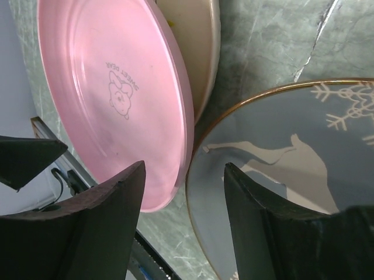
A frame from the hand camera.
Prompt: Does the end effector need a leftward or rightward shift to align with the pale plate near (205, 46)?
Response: right

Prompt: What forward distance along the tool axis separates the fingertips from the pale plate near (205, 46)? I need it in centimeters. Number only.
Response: 6.1

